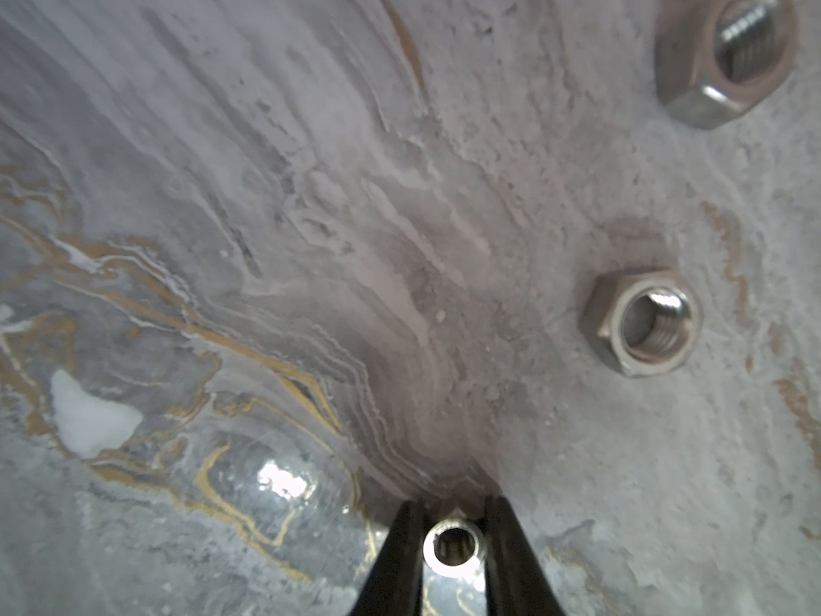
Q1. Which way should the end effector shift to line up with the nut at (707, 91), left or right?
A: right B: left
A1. A: right

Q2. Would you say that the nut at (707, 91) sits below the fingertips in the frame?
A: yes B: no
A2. B: no

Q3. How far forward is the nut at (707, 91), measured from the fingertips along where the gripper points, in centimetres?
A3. 2.5 centimetres

